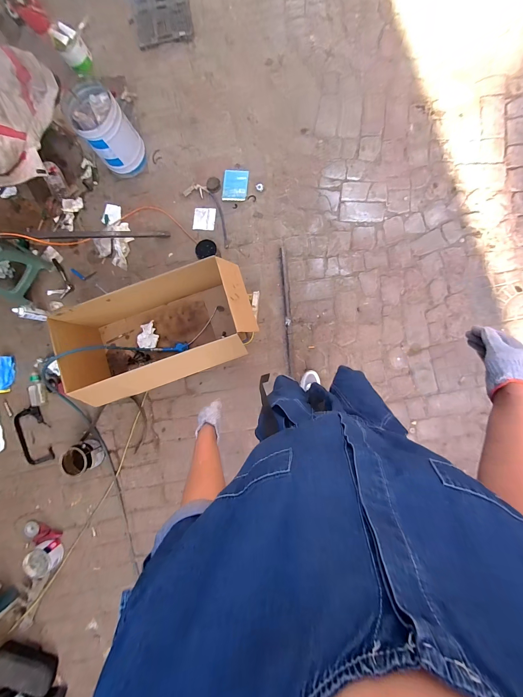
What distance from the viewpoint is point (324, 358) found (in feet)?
4.666

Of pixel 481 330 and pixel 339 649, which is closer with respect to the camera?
pixel 339 649

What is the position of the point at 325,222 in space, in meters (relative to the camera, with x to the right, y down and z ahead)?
(0.345, -0.684, 1.438)

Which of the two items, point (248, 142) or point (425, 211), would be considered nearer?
point (425, 211)

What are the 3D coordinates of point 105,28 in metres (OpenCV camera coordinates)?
(-0.936, -1.923, 1.598)

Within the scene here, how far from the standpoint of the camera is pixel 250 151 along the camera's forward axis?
1509 mm

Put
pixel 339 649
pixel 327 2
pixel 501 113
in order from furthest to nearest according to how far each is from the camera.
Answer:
pixel 327 2 > pixel 501 113 > pixel 339 649

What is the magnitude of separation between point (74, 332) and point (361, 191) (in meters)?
1.669

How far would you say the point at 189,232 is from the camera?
60.91 inches

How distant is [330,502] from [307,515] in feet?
0.077

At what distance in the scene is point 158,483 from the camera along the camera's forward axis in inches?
58.52

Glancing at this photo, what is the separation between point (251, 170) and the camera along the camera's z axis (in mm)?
1518

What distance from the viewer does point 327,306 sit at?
1.423 meters

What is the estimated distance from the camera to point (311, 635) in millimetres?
150

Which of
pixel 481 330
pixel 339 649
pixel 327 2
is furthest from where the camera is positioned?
pixel 327 2

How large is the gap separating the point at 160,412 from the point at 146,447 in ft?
0.698

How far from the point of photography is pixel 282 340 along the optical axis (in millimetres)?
1458

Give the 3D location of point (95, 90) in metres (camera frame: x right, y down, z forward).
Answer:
(-0.807, -1.259, 1.296)

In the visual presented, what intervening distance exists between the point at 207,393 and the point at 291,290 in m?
0.741

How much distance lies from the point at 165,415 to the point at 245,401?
0.469m

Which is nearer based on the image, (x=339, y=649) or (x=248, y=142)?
(x=339, y=649)

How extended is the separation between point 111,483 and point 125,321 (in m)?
0.939

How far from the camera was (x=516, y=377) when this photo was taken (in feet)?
1.406
